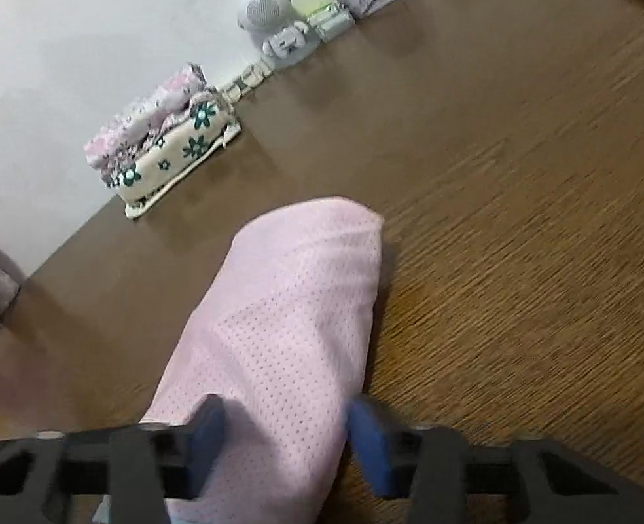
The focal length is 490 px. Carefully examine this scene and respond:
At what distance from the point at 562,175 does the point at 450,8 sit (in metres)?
0.361

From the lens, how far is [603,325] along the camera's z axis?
0.146 meters

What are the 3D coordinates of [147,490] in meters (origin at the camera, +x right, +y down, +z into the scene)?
(-0.027, 0.036, 0.068)

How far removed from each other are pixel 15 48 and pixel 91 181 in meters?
0.274

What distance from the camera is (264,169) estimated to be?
1.381 feet

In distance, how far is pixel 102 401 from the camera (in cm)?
29.9

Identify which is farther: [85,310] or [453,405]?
[85,310]

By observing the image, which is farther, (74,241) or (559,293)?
(74,241)

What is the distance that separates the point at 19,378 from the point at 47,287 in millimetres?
230

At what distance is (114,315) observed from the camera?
392mm

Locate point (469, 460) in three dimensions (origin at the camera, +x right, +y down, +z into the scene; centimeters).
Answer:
(2.8, 3.7, 8.4)

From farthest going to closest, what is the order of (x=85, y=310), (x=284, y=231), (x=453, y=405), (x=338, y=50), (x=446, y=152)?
(x=338, y=50) → (x=85, y=310) → (x=446, y=152) → (x=284, y=231) → (x=453, y=405)

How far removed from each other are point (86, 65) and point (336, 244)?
2.283 feet

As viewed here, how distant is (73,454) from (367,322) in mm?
128

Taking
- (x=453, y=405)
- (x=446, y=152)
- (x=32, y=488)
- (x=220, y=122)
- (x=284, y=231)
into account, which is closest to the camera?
(x=32, y=488)

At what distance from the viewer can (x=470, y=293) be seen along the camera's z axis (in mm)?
192

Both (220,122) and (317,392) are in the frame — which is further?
(220,122)

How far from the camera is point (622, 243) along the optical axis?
0.162 meters

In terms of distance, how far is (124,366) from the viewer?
1.038 feet

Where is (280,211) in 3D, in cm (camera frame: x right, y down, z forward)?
(-1.7, -2.1, 20.4)

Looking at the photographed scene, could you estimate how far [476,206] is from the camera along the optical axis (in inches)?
8.90

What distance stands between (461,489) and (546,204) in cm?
16.2

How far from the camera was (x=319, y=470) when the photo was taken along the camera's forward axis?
13.2cm
